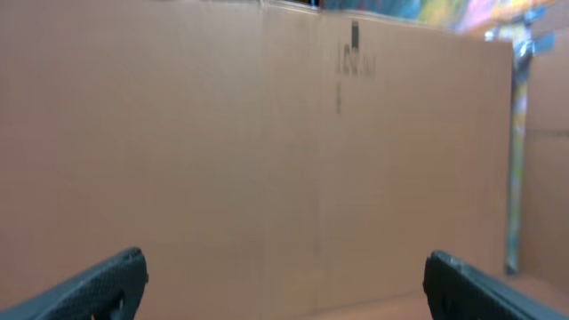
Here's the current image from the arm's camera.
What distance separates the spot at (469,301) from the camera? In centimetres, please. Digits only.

7.3

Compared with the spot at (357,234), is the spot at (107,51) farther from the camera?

No

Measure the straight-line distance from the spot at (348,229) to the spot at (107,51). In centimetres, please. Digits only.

67.0

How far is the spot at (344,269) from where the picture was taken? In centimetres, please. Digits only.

75.6

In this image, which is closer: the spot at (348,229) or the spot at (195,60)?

spot at (195,60)

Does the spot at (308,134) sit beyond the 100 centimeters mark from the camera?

No

